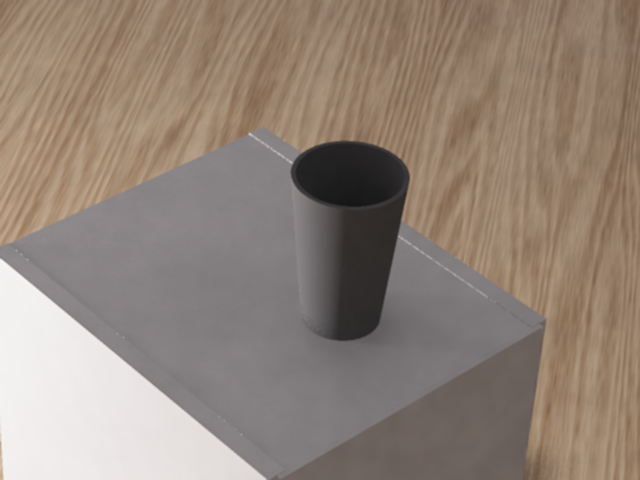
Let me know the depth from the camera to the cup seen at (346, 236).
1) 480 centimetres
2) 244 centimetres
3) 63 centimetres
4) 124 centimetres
4
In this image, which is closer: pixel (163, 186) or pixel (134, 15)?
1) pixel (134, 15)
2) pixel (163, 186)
2
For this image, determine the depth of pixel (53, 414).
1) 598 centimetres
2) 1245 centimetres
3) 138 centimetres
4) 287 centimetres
3
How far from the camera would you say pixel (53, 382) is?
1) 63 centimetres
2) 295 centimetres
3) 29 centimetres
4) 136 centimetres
4
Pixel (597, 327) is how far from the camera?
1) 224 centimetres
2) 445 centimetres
1
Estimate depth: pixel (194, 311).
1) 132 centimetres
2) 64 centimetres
1
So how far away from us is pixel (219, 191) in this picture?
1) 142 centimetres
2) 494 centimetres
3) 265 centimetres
1
